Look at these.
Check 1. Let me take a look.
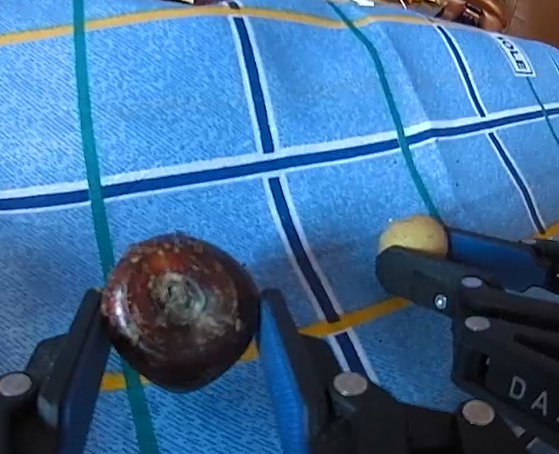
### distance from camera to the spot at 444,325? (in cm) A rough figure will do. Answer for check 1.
18 cm

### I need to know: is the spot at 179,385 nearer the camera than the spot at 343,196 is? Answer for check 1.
Yep

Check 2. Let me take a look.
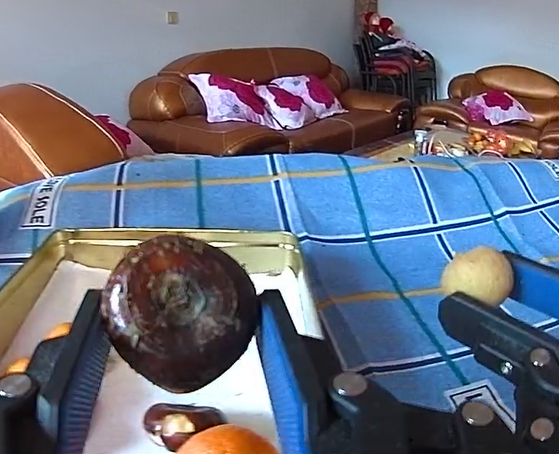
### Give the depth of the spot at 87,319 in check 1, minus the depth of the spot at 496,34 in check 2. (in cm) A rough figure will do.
-346 cm

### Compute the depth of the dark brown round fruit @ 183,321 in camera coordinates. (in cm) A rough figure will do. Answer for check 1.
10 cm

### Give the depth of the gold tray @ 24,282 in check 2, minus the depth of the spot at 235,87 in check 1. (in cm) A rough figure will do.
8 cm

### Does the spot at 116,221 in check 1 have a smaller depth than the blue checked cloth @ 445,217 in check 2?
Yep

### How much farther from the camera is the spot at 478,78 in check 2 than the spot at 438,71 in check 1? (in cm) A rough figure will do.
326 cm

